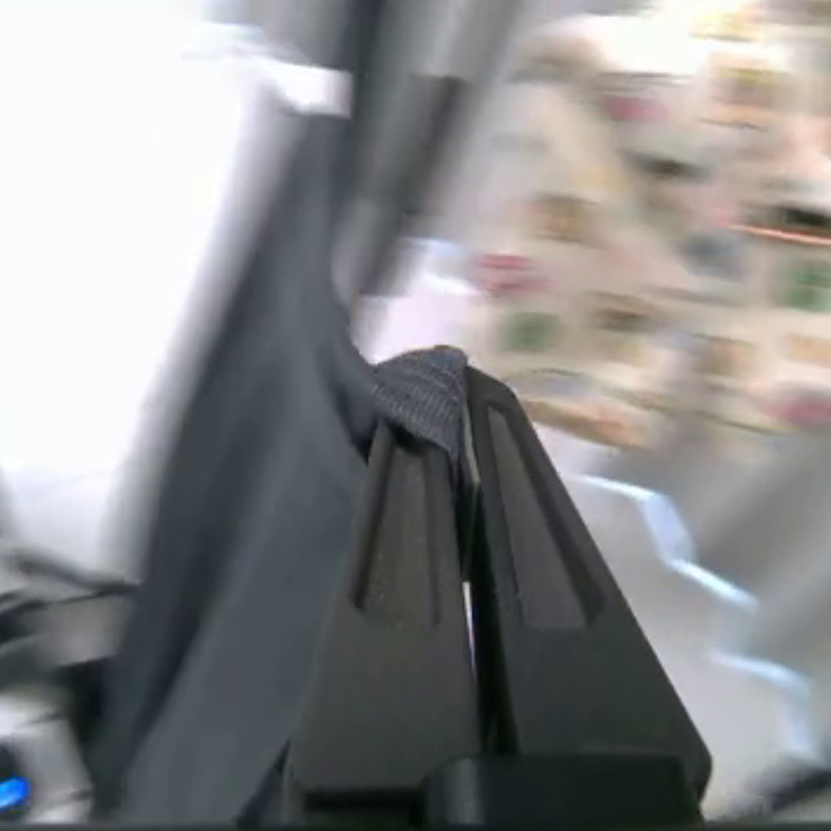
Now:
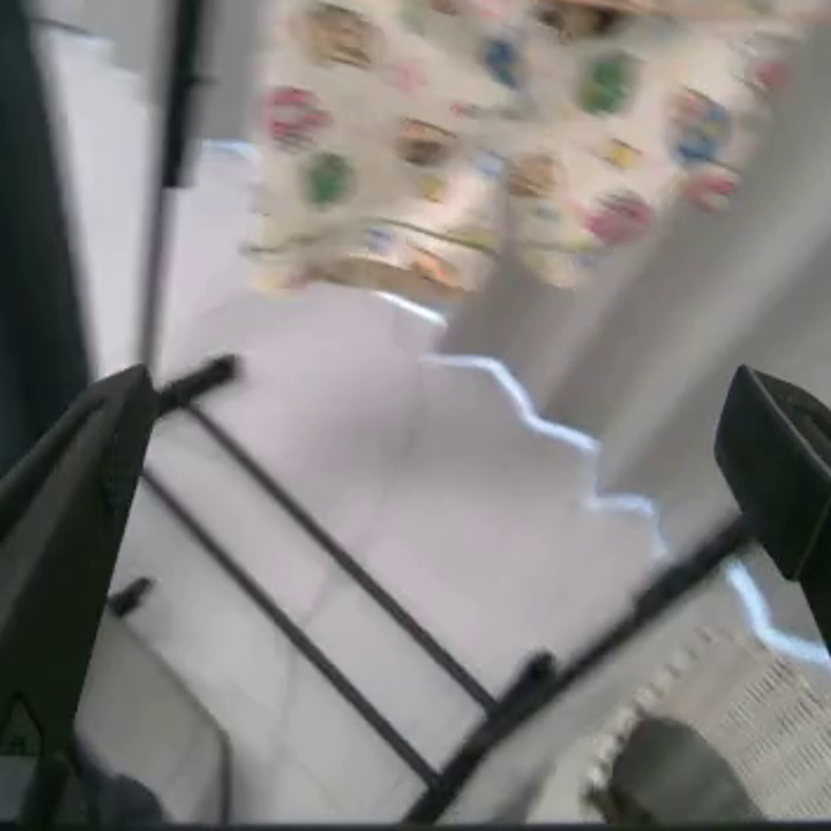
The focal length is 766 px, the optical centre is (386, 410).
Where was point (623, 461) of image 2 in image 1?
[775, 627]
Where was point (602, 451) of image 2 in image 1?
[758, 611]
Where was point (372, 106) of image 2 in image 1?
[584, 279]
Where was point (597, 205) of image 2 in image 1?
[787, 391]
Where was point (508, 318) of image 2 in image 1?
[675, 456]
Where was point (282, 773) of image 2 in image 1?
out of view
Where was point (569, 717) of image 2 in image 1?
out of view
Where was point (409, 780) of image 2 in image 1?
out of view
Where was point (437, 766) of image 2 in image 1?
out of view
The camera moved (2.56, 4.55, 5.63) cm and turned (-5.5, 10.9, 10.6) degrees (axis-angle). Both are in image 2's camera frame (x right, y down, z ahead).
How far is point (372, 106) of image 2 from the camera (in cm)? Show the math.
Same point in image 1: (584, 279)
Lens distortion: small
Corrected for the turn = (584, 279) rotated by (5.5, -10.9, -10.6) degrees = (404, 186)
Disparity in y = 186 - 106 = 80 px
Pixels from centre = 186 - 410 = -224 px
Depth = (focal length * move down - pixels from centre * move ahead) / disparity = (766 * 4.55 - (-224) * 5.63) / 80 = (3485.3 - (-1261.12)) / 80 = 4746.42 / 80 = 59.3 cm
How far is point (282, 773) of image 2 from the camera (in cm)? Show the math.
Same point in image 1: out of view, so can't triangulate
Estimated depth: about 92.8 cm
